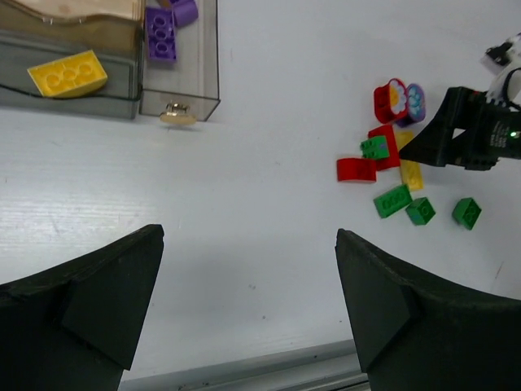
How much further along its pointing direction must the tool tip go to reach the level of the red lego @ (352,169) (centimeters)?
23.2 cm
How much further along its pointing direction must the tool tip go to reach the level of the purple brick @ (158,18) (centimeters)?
30.5 cm
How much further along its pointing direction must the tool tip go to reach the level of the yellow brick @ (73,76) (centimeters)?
21.4 cm
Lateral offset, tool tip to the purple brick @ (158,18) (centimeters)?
11.3 cm left
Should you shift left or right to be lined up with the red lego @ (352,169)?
Right
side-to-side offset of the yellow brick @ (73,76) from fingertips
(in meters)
0.185 m left
